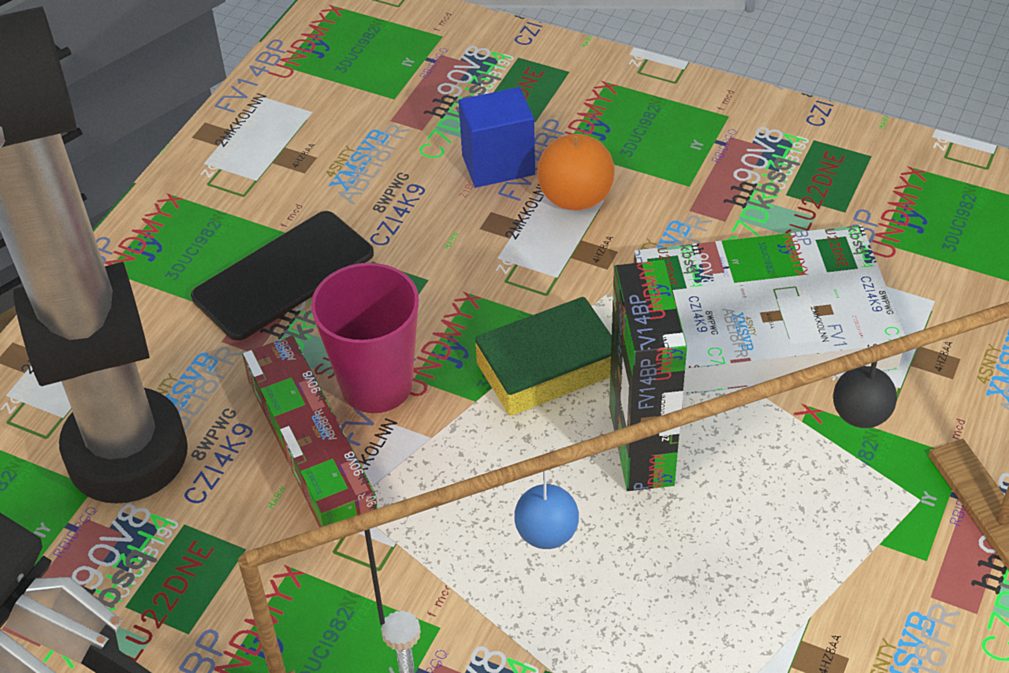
range the book seen at (776, 304) to the spot at pixel (732, 386): 0.08 m
the book seen at (776, 304) z-depth: 1.33 m
the spot at pixel (570, 488) depth (from camera): 1.26 m
the cup seen at (368, 316) depth: 1.32 m
closest to lens, the spot at pixel (169, 314) or the spot at pixel (814, 598): the spot at pixel (814, 598)
the sponge seen at (545, 355) depth value: 1.30 m
camera-to-box seen at (308, 433) distance: 1.26 m
the cup seen at (368, 316)–the sponge seen at (545, 355) distance: 0.15 m
